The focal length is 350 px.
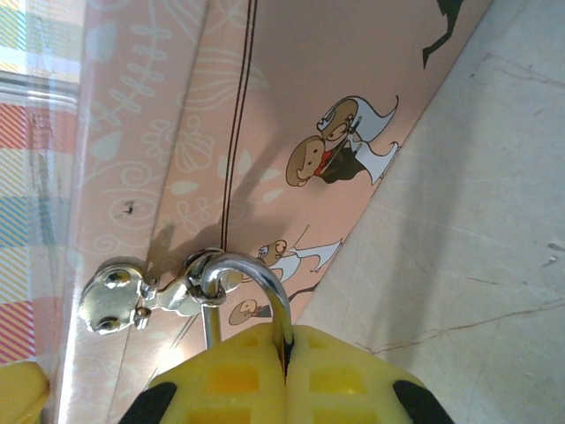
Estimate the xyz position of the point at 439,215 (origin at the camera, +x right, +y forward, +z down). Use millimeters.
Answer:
(45, 96, 1)

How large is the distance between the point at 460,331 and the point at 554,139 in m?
0.052

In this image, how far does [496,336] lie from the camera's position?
85 millimetres

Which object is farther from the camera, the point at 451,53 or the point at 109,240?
the point at 451,53

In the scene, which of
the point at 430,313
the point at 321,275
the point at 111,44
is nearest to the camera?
the point at 111,44

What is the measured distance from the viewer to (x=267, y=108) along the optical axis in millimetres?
70

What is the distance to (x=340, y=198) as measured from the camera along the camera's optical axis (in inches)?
4.06

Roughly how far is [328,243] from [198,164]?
6.1cm

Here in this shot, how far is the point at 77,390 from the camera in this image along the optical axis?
0.095 m

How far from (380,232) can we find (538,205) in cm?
4.3

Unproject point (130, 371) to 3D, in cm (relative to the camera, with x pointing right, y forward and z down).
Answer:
(-4.4, 10.1, 4.7)

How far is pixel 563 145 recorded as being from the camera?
0.242 feet

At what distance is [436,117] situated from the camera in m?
0.096

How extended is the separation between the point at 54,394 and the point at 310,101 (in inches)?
4.47

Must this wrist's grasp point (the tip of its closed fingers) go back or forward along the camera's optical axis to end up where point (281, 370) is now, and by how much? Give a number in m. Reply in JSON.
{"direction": "back", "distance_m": 0.025}

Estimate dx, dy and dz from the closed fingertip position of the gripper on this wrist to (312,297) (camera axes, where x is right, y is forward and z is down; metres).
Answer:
(0.012, 0.044, -0.002)

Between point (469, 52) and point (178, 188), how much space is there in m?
0.080

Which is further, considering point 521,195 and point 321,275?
point 321,275

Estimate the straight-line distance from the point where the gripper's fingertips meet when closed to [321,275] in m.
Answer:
0.041

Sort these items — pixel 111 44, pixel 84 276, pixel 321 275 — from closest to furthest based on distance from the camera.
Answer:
pixel 111 44, pixel 84 276, pixel 321 275

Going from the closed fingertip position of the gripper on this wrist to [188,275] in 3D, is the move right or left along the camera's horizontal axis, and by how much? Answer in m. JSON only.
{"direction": "left", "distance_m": 0.023}

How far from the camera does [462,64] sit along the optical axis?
0.090 metres

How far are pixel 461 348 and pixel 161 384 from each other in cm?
7.6

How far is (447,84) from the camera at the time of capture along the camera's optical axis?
0.093 m

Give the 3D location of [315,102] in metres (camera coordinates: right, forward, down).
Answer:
(0.008, 0.075, -0.024)

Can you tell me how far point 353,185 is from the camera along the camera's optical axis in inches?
4.04
